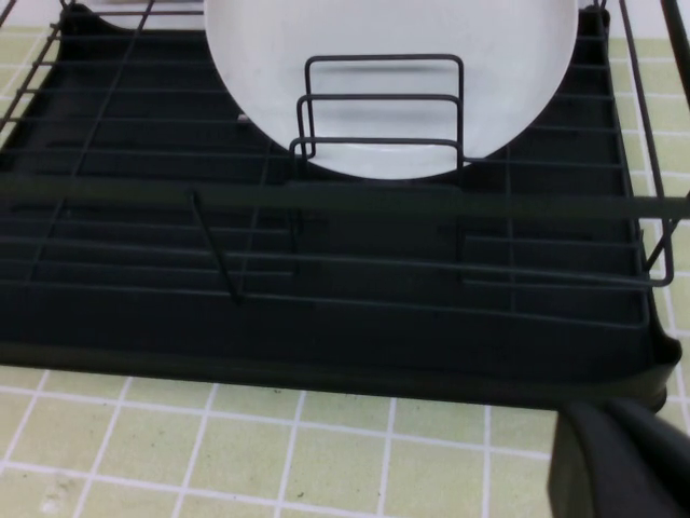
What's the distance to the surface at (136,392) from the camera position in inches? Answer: Approx. 13.2 inches
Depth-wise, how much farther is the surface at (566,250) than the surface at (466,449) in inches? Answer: Approx. 1.9 inches
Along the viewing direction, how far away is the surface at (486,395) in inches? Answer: Approx. 12.6 inches
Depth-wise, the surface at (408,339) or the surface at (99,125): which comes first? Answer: The surface at (408,339)
